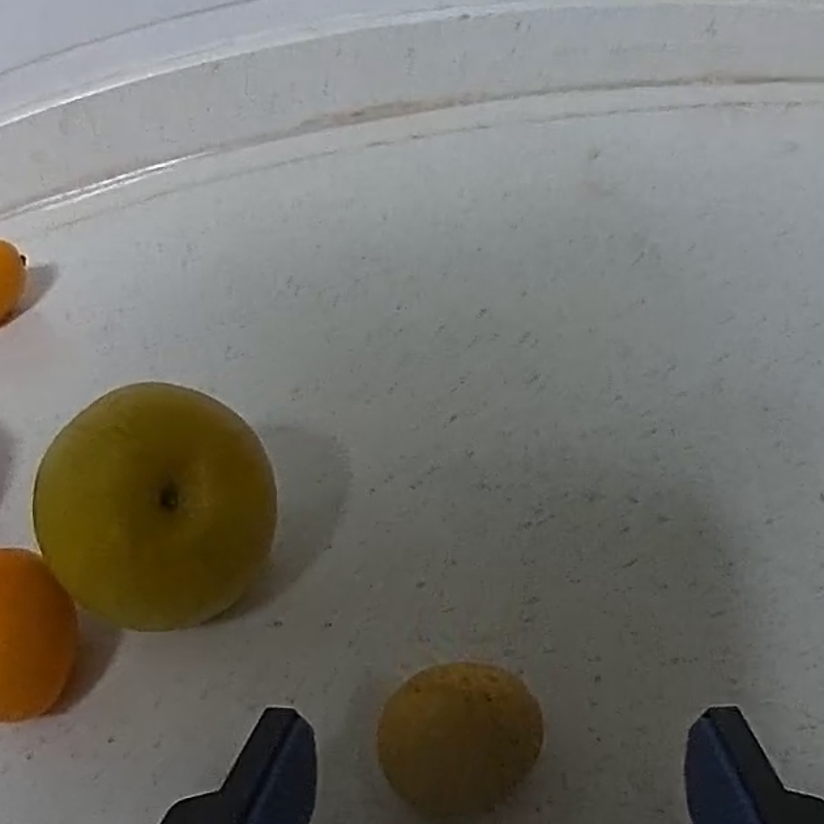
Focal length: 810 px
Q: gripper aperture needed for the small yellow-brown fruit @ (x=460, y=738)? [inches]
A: 1.1 in.
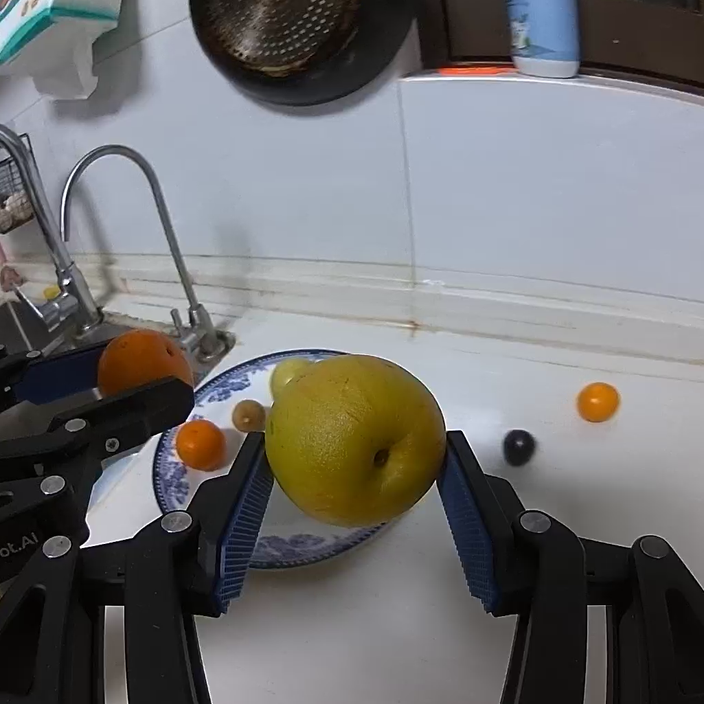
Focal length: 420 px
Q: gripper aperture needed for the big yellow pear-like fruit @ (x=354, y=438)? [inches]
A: 1.8 in.
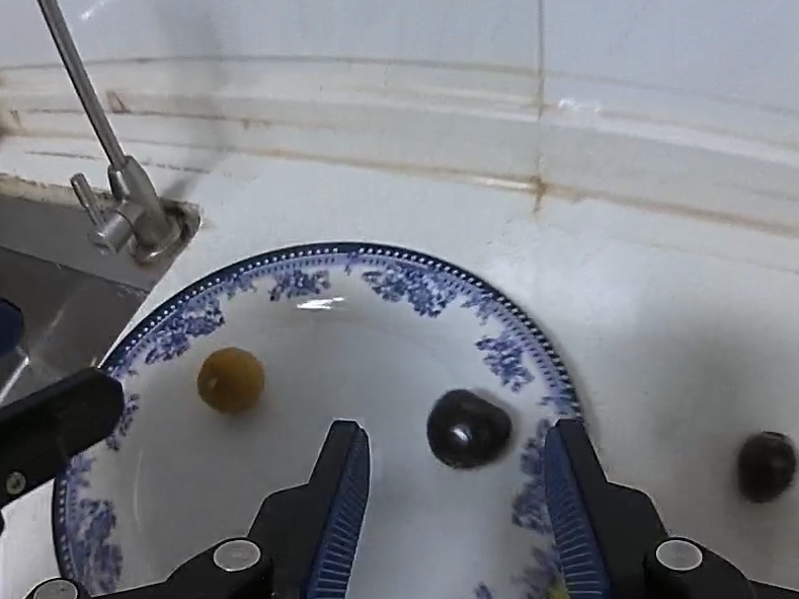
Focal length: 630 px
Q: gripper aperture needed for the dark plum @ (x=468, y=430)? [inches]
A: 1.2 in.
